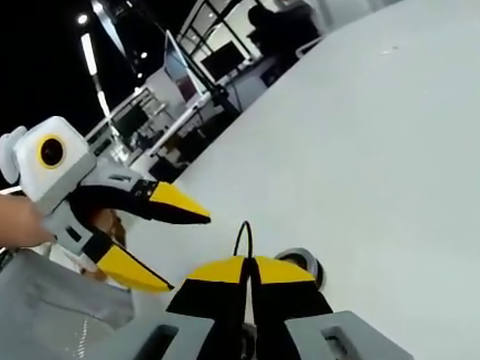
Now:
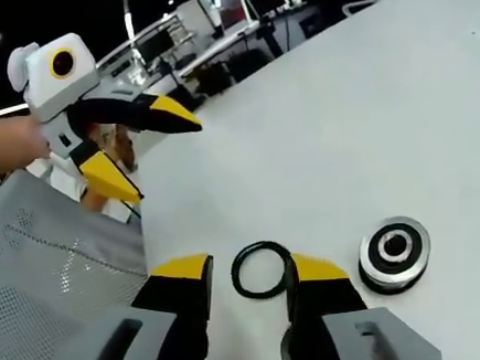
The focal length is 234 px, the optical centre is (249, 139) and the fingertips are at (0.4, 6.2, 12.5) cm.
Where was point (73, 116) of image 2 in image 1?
[74, 205]
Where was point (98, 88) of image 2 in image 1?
[95, 172]
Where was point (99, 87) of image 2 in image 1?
[96, 171]
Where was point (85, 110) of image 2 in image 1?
[84, 196]
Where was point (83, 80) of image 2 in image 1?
[77, 166]
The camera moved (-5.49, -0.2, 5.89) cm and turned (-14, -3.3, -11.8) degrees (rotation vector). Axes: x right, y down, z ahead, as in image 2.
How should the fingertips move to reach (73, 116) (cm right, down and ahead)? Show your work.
Same point in image 1: (74, 205)
Lens distortion: too large to triangulate
Depth ≈ 17.3 cm
Right of the camera ≈ -16.5 cm
Down from the camera ≈ -2.2 cm
Offset = (right, down, depth) − fingertips = (-16.5, -2.2, 17.3) − (0.4, 6.2, 12.5) = (-16.9, -8.4, 4.8) cm
Between the fingers? no
